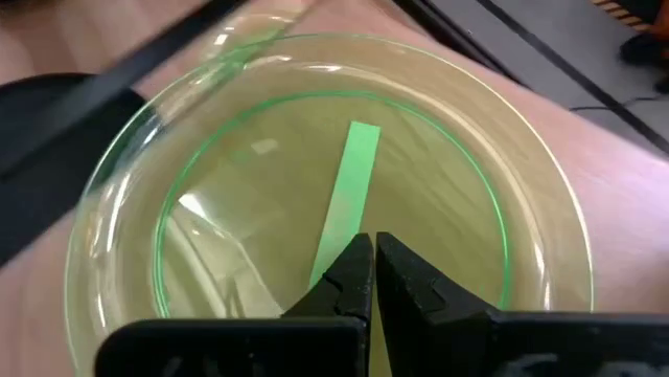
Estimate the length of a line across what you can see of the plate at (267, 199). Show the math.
Actual span ~ 17.2 cm
Opposite edges: (77, 216), (554, 159)
Span in pixels = sqrt((554 - 77)**2 + (216 - 159)**2) = 480 px
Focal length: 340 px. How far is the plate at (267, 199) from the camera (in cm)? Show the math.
Depth = focal length * actual span / span in pixels = 340 * 17.2 / 480 = 12.2 cm
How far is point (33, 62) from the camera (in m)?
0.334
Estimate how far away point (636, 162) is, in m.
0.136
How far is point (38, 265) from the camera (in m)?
0.106
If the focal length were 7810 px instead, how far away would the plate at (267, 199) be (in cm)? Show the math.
Depth = focal length * actual span / span in pixels = 7810 * 17.2 / 480 = 279.9 cm
